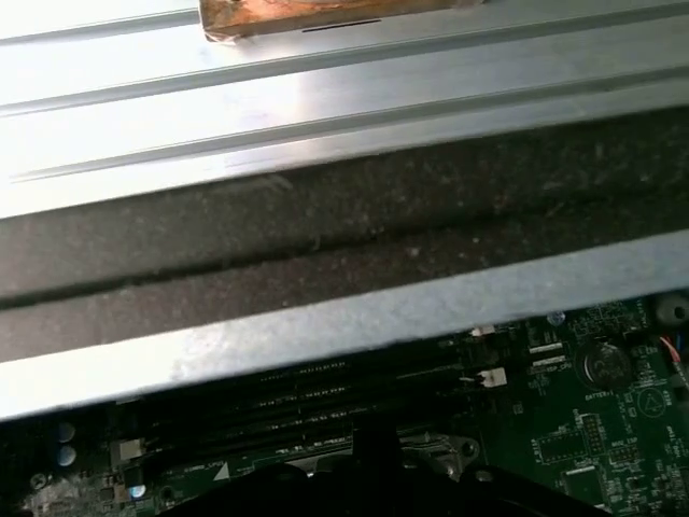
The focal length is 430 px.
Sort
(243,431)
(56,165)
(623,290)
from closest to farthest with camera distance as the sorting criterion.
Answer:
(623,290)
(243,431)
(56,165)

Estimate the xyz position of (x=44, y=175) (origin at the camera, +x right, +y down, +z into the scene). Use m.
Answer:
(-0.156, -0.046, 0.218)

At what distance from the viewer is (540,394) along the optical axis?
0.606 feet

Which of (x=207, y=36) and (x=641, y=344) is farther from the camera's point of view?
(x=207, y=36)

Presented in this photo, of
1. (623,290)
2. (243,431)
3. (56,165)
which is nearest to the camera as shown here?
(623,290)

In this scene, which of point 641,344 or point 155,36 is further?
point 155,36

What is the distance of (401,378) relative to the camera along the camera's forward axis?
18.2 cm

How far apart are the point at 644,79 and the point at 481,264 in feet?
0.880

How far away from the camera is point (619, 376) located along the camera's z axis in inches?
7.12

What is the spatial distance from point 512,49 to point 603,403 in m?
0.190

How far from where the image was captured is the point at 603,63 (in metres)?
0.236

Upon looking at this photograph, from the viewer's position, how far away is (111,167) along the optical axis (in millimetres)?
220

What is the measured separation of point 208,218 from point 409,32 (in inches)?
9.35

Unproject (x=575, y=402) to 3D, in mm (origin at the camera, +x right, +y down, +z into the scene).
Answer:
(101, 61, 185)

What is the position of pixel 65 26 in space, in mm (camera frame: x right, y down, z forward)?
(-154, -131, 232)

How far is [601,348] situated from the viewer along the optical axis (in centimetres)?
18.3

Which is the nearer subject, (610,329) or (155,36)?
(610,329)

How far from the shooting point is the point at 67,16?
233 millimetres

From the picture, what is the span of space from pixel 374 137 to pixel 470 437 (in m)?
0.153

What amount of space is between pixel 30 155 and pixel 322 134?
0.500ft

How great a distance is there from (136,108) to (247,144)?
0.207 ft

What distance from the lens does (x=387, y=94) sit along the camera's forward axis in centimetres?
23.0

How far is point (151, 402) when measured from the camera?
0.174m
